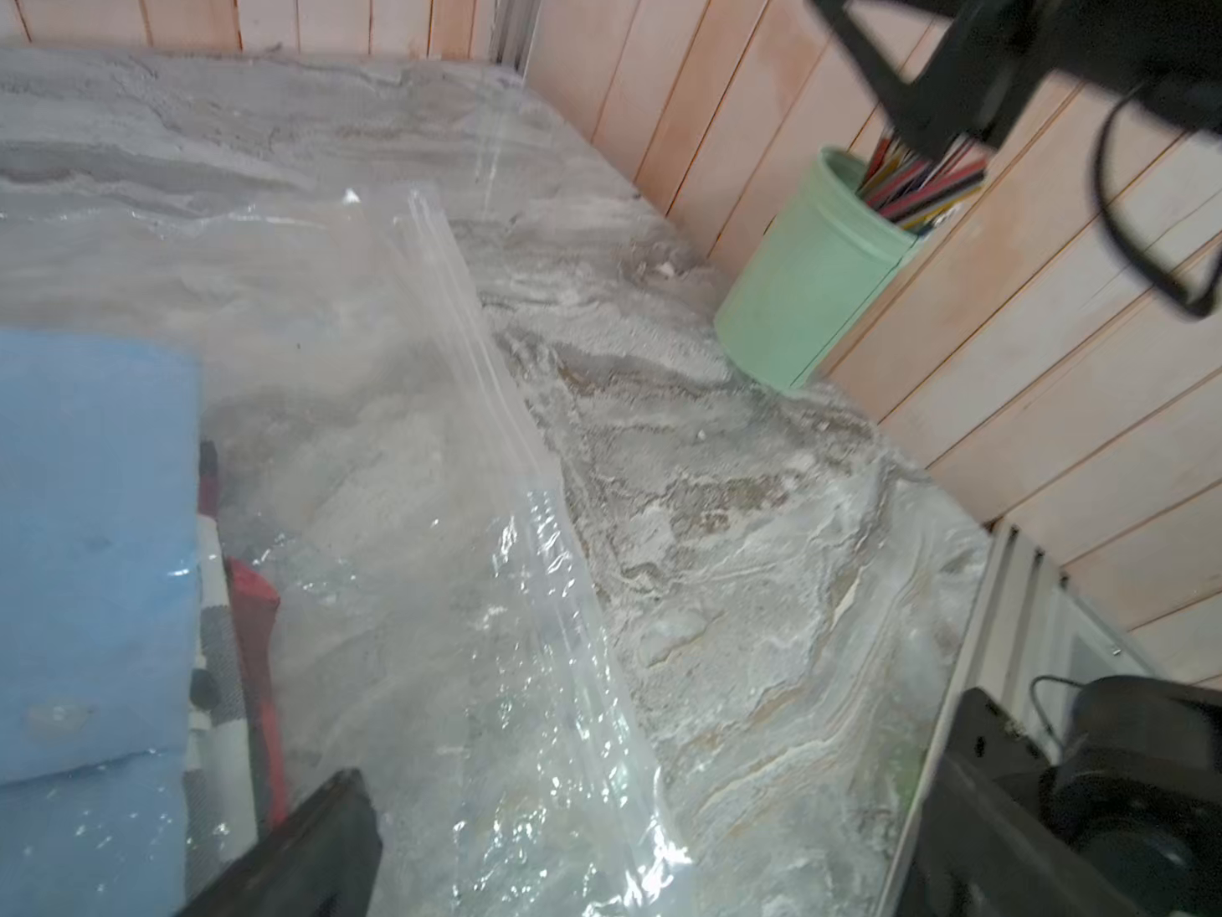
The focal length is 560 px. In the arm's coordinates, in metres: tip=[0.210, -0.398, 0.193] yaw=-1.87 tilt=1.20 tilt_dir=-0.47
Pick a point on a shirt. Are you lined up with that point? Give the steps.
Shirt: pixel (16, 519)
Where the gripper would land if lowered straight down: (473, 889)
Offset right in the picture ≈ -0.159 m
Offset up in the picture ≈ 0.072 m
Picture right, in the arm's axes = (cos(yaw), sin(yaw)) = (cos(-1.87), sin(-1.87)) = (-0.295, -0.956)
Picture up, in the arm's axes = (-sin(yaw), cos(yaw)) = (0.956, -0.295)
Move = offset right * picture right + offset up * picture up = -0.159 * (-0.295, -0.956) + 0.072 * (0.956, -0.295) = (0.116, 0.131) m
Target = tip + move = (0.210, -0.398) + (0.116, 0.131) = (0.326, -0.267) m
Length of the move = sqrt(0.116^2 + 0.131^2) = 0.175 m
Lined up (within 0.02 m)? 0.175 >= 0.02, so no
